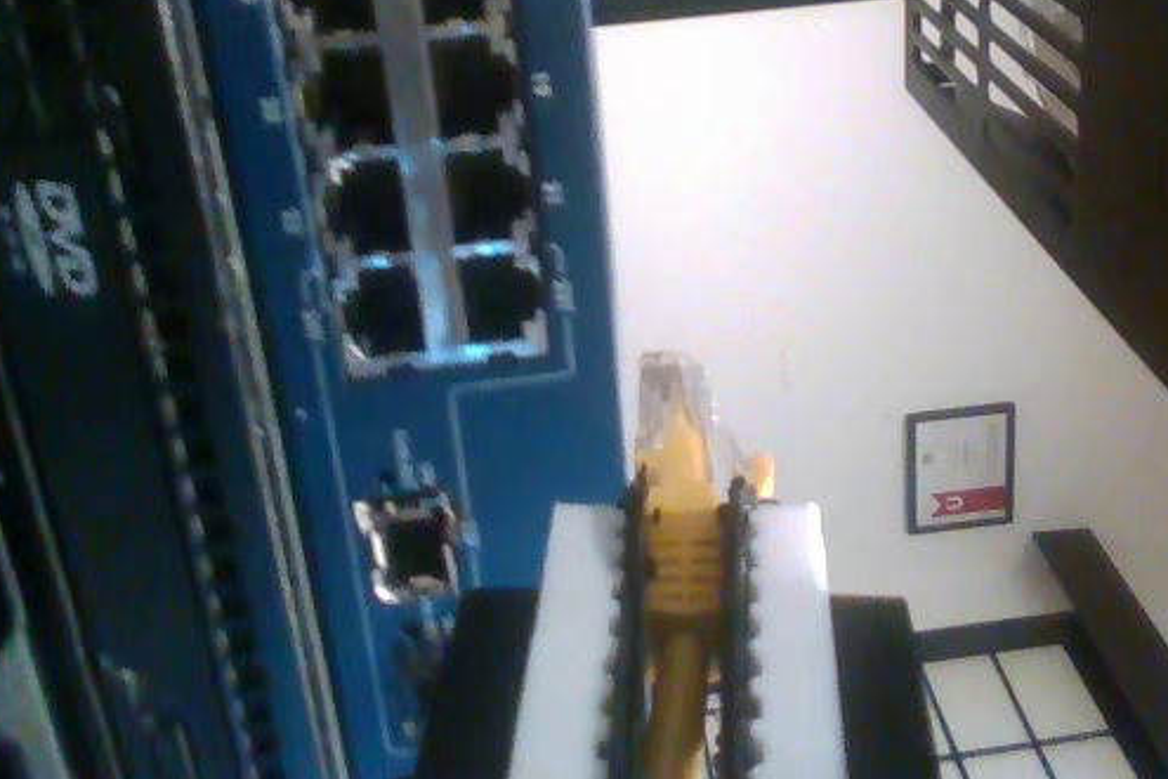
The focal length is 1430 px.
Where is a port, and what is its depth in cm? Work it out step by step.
Location: (475, 79)
Endpoints: (471, 39), (482, 132)
Apparent size = sqrt((482 - 471)^2 + (132 - 39)^2) = 94 px
Actual size ≈ 1.1 cm
Depth = focal length * actual size / apparent size = 1430 * 1.1 / 94 = 16.7 cm
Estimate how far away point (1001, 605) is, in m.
5.052
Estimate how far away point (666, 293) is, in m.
4.096
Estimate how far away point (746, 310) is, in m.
4.171
